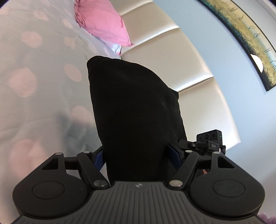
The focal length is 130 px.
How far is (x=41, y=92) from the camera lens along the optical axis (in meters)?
0.193

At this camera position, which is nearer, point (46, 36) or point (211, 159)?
point (211, 159)

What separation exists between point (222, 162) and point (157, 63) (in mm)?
830

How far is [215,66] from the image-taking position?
0.755 meters

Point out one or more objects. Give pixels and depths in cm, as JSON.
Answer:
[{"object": "headboard", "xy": [172, 51], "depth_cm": 77.3}, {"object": "bunched black garment", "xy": [134, 112], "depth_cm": 12.8}, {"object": "spotted bed", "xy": [34, 77], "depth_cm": 18.4}]

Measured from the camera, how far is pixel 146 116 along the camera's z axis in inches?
5.12

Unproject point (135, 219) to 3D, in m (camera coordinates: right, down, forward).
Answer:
(-0.001, 0.041, 0.038)

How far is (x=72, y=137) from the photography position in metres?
0.233

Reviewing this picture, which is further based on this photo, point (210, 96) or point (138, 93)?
point (210, 96)

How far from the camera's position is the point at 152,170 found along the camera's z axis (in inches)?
4.56

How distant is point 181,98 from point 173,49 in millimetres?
342

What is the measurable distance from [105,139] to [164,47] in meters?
0.859

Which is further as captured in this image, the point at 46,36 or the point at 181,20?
the point at 181,20

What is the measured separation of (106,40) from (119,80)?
732 mm

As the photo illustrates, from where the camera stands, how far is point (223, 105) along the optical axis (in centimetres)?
65.6

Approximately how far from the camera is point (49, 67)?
0.762ft

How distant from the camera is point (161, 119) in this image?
0.141 metres

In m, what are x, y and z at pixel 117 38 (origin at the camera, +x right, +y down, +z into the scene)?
(-0.137, -0.476, 0.698)
